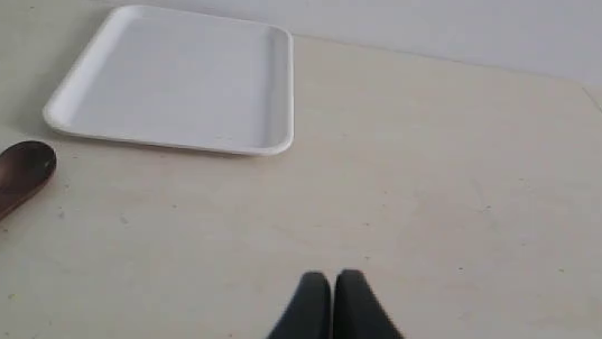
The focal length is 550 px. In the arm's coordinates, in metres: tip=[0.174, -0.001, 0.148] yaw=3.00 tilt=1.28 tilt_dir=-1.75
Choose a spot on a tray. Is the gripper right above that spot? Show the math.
Tray: at (178, 80)
Where the gripper would land: below the picture
Error right in the picture ≈ -0.124 m
Error up in the picture ≈ 0.393 m
Picture right, in the arm's axes = (cos(yaw), sin(yaw)) = (cos(3.00), sin(3.00)) = (-0.990, 0.141)
Picture up, in the arm's axes = (-sin(yaw), cos(yaw)) = (-0.141, -0.990)
Move = error right × picture right + error up × picture up = -0.124 × (-0.990, 0.141) + 0.393 × (-0.141, -0.990) = (0.067, -0.407) m
New position = tip + move = (0.174, -0.001) + (0.067, -0.407) = (0.241, -0.408) m
Length of the move = √(0.067² + (-0.407)²) = 0.412 m
Lined up (within 0.02 m)? 0.412 ≥ 0.02, so no
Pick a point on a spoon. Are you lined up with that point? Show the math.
Spoon: at (11, 182)
Where the gripper would land: below the picture
Error right in the picture ≈ -0.189 m
Error up in the picture ≈ 0.209 m
Picture right, in the arm's axes = (cos(yaw), sin(yaw)) = (cos(3.00), sin(3.00)) = (-0.990, 0.141)
Picture up, in the arm's axes = (-sin(yaw), cos(yaw)) = (-0.141, -0.990)
Move = error right × picture right + error up × picture up = -0.189 × (-0.990, 0.141) + 0.209 × (-0.141, -0.990) = (0.158, -0.234) m
New position = tip + move = (0.174, -0.001) + (0.158, -0.234) = (0.332, -0.235) m
Length of the move = √(0.158² + (-0.234)²) = 0.282 m
Lined up (within 0.02 m)? 0.282 ≥ 0.02, so no
